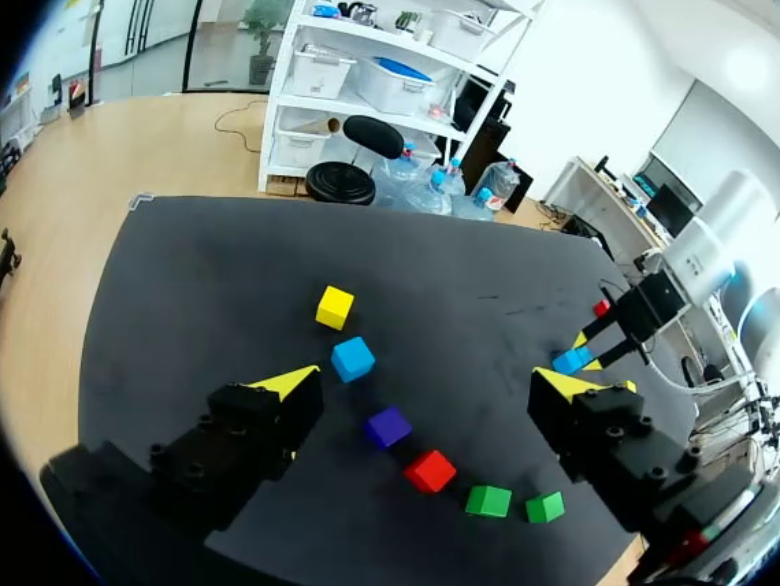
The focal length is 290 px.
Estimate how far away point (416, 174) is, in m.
1.335
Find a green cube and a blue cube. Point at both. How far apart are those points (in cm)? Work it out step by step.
Green cube: pixel (489, 500), depth ≈ 19.6 cm
Blue cube: pixel (352, 359), depth ≈ 24.7 cm
Gap in the image plane ≈ 18.2 cm
Depth gap = 24.7 - 19.6 = 5.1 cm
Distance = √(gap in the image plane² + depth gap²) = √(18.2² + 5.1²) = 18.9 cm
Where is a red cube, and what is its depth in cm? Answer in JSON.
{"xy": [431, 471], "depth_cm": 20.2}
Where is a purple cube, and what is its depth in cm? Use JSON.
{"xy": [386, 427], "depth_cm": 21.7}
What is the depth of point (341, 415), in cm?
23.3
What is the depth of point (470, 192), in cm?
201.7
